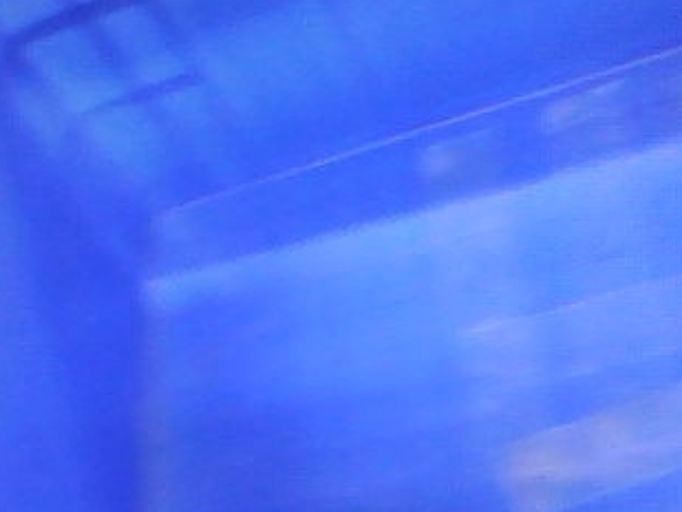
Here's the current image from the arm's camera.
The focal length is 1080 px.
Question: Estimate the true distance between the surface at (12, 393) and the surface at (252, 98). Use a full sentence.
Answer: The segment joining the surface at (12, 393) and the surface at (252, 98) has a length of 167 millimeters.

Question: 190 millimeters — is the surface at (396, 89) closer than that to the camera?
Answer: No.

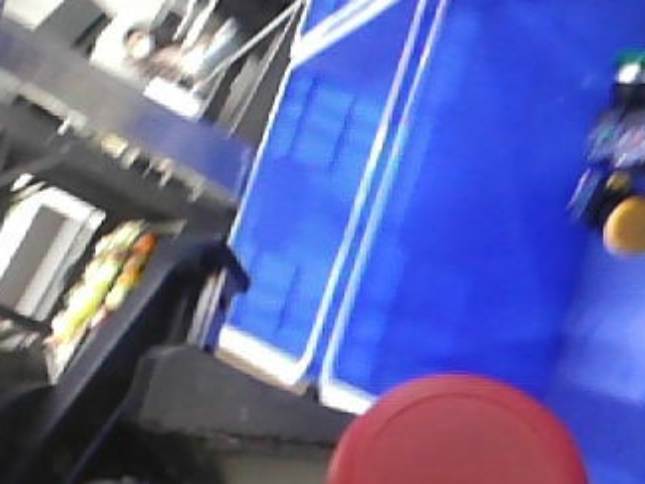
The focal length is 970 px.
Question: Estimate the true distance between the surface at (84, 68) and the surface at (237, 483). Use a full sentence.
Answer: The segment joining the surface at (84, 68) and the surface at (237, 483) has a length of 913 millimeters.

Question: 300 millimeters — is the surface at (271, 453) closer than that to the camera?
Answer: Yes.

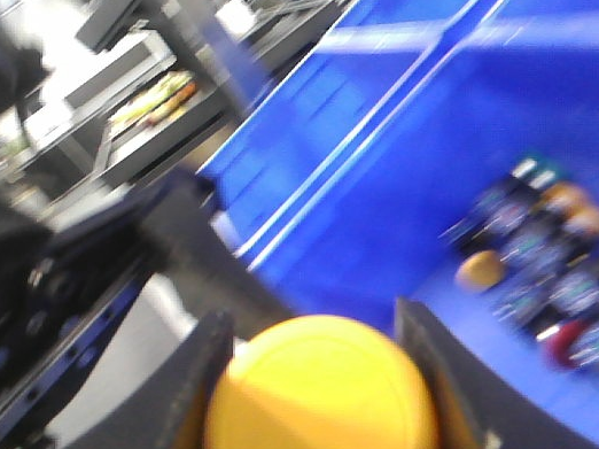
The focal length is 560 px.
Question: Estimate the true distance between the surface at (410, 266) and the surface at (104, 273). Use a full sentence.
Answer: The segment joining the surface at (410, 266) and the surface at (104, 273) has a length of 450 millimeters.

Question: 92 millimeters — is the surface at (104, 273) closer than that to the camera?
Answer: No.

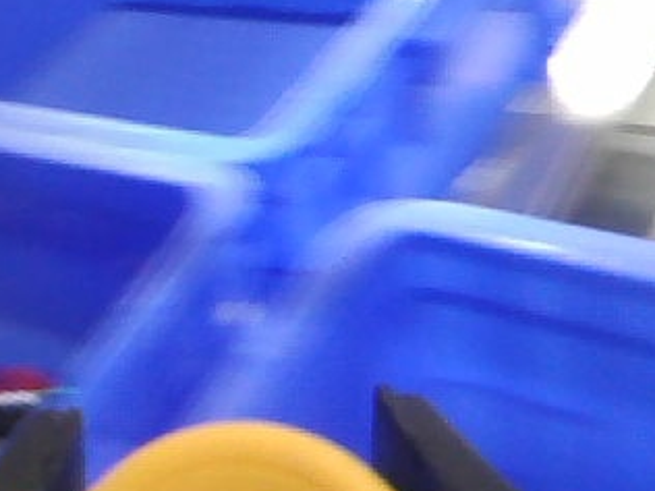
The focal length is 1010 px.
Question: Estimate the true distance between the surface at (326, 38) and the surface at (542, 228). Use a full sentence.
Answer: The segment joining the surface at (326, 38) and the surface at (542, 228) has a length of 451 millimeters.

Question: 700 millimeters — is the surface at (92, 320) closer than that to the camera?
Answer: Yes.

